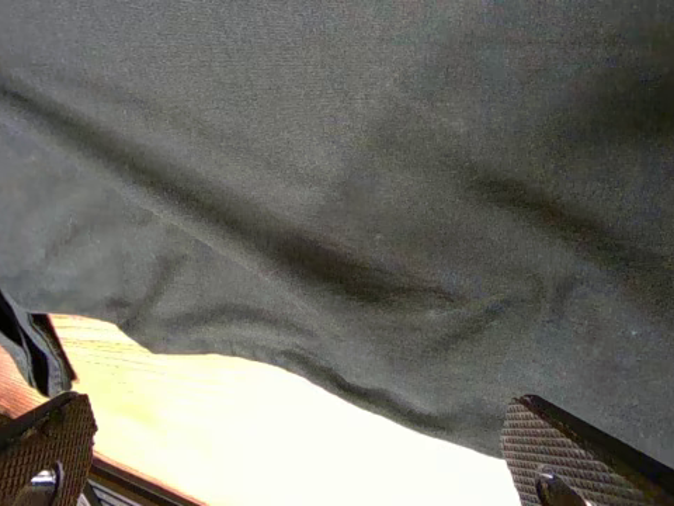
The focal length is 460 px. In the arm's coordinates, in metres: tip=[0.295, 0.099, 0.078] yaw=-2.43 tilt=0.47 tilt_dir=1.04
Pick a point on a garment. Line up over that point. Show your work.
Garment: at (400, 197)
Going straight down, the gripper lands at: (406, 229)
Gap right in the picture ≈ -0.004 m
Gap up in the picture ≈ 0.012 m
Picture right, in the arm's axes = (cos(yaw), sin(yaw)) = (cos(-2.43), sin(-2.43)) = (-0.757, -0.653)
Picture up, in the arm's axes = (-sin(yaw), cos(yaw)) = (0.653, -0.757)
Move = gap right × picture right + gap up × picture up = -0.004 × (-0.757, -0.653) + 0.012 × (0.653, -0.757) = (0.011, -0.006) m
Goal = tip + move = (0.295, 0.099) + (0.011, -0.006) = (0.306, 0.093) m
Distance to move = √(0.011² + (-0.006)²) = 0.013 m
Lined up to begin with (within 0.02 m)? 0.013 < 0.02, so yes
